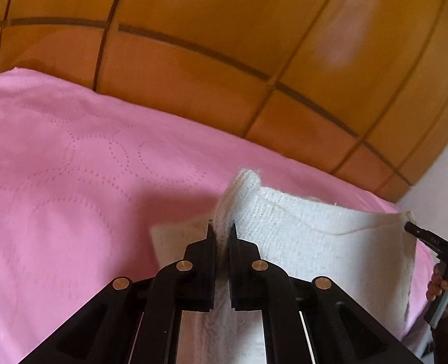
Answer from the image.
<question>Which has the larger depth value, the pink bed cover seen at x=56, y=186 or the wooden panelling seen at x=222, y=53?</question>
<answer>The wooden panelling sits farther back.</answer>
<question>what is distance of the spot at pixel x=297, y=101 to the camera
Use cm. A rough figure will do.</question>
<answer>43 centimetres from the camera.</answer>
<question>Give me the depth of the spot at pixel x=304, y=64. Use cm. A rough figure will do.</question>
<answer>About 36 centimetres from the camera.</answer>
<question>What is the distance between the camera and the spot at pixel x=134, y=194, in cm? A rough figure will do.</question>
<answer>About 22 centimetres from the camera.</answer>
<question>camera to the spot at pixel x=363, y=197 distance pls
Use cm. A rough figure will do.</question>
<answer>Depth: 65 centimetres.</answer>
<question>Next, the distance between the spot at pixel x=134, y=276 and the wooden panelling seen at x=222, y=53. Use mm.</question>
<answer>It comes to 386 millimetres.</answer>
